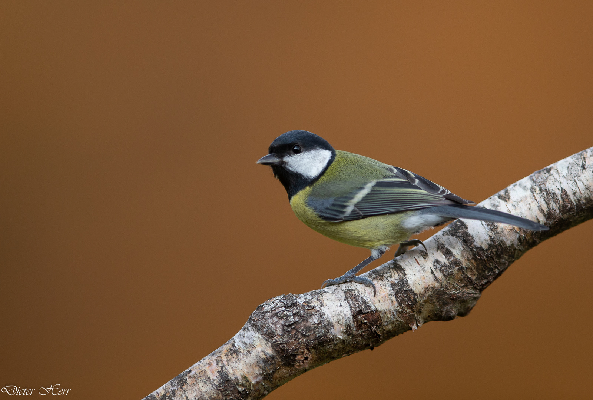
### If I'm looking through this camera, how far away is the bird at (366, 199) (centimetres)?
24.4 centimetres

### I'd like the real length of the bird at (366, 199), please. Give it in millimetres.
132 millimetres

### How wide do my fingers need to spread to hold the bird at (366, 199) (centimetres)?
5.7 centimetres

